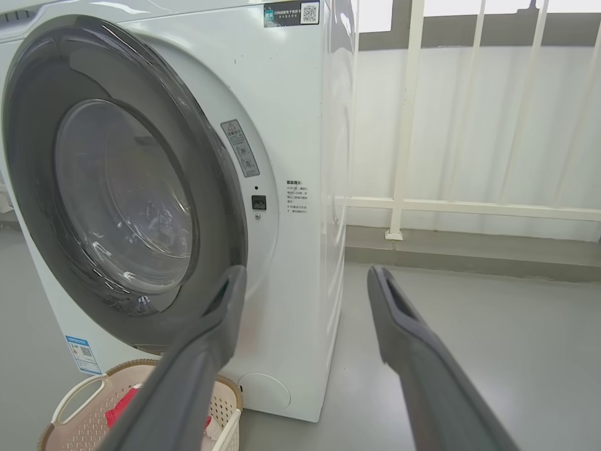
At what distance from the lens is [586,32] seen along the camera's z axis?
1078 mm

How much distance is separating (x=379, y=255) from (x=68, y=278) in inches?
42.48

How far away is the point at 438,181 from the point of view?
1382mm

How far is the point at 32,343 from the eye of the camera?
872 millimetres

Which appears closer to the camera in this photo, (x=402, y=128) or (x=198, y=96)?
(x=198, y=96)

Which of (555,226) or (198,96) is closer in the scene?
(198,96)

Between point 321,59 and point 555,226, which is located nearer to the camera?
point 321,59

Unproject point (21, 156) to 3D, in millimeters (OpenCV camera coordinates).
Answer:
(-468, -116, 501)

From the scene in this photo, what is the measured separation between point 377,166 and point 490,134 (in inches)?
18.17

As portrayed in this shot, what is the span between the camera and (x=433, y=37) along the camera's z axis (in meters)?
1.21

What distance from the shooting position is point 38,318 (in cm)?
99.7

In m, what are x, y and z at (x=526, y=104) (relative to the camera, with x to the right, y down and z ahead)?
(0.836, -0.448, 1.166)

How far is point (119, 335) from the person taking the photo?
1.803 feet

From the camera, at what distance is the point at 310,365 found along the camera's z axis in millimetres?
540

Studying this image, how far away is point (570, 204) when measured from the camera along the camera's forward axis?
125.5 centimetres

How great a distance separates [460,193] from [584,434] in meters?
0.98

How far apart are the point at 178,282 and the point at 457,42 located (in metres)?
1.31

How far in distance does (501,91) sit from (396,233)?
0.68m

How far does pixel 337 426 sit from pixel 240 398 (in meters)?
0.24

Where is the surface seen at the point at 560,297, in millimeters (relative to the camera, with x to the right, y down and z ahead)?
(922, 254, 1062)

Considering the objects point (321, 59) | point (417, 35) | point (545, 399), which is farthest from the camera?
point (417, 35)

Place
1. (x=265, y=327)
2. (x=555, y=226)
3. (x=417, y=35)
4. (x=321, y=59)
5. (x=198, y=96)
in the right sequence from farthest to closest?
1. (x=555, y=226)
2. (x=417, y=35)
3. (x=265, y=327)
4. (x=198, y=96)
5. (x=321, y=59)

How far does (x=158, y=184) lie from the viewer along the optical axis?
529mm
